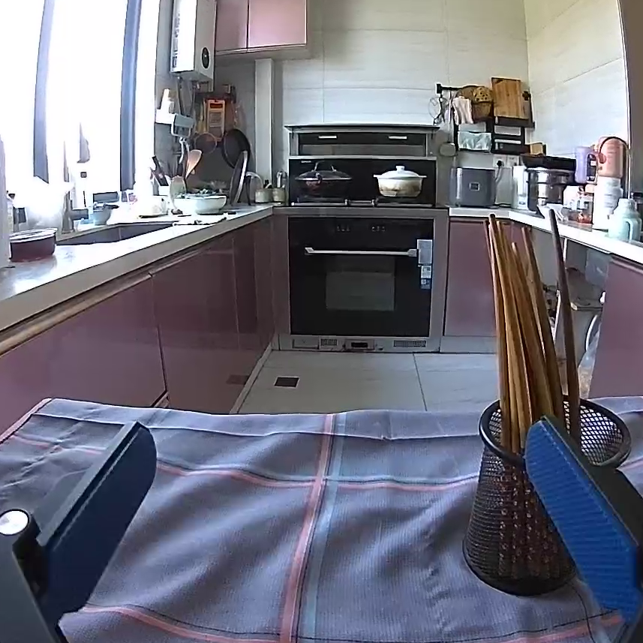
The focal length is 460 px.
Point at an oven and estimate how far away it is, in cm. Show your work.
Location: (367, 269)
Edges: (289, 276), (444, 281)
Size in the image = √((444 - 289)² + (281 - 276)²) = 155 px
Physical size ≈ 82.2 cm
Distance = focal length · physical size / size in the image = 460 · 82.2 / 155 = 243.9 cm
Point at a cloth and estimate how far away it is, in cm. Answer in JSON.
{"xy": [288, 614], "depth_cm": 20.8}
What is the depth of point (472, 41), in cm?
256.7
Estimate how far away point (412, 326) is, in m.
2.487
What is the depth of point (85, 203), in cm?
143.6
